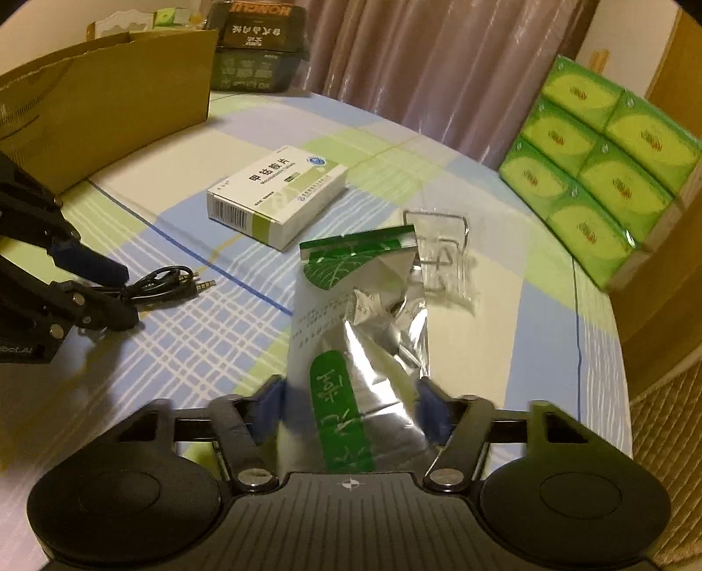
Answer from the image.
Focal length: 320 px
Estimate how far from the lens the point at (612, 267) is. Answer in cm. Roughly is fine. Answer: 31cm
What is the depth value of the point at (146, 209) (cm)? Roughly is fine. Answer: 23cm
Can you see whether the point at (269, 164) or the point at (221, 352) is farther from the camera? Answer: the point at (269, 164)
Nearer to camera: the point at (271, 90), or the point at (399, 200)? Answer: the point at (399, 200)
Depth to the point at (579, 162), please. Answer in cm. Roughly is fine. Answer: 33cm
